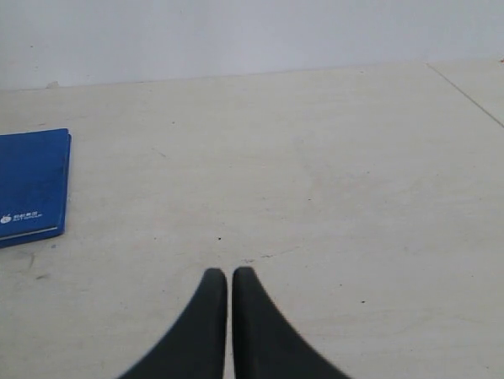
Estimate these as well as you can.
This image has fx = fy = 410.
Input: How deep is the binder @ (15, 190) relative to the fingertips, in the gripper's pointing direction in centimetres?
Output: 28.7
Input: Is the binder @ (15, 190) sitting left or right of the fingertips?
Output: left
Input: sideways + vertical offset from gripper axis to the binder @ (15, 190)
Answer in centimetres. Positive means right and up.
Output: -21.1, -7.8
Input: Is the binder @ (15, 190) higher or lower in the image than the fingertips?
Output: higher
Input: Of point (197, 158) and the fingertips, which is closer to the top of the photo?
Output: point (197, 158)
